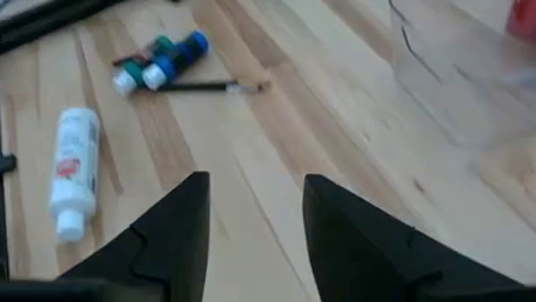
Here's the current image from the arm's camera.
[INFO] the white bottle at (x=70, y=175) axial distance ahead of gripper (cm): 33
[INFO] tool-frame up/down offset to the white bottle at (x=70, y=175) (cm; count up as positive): -18
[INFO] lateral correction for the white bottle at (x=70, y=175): left
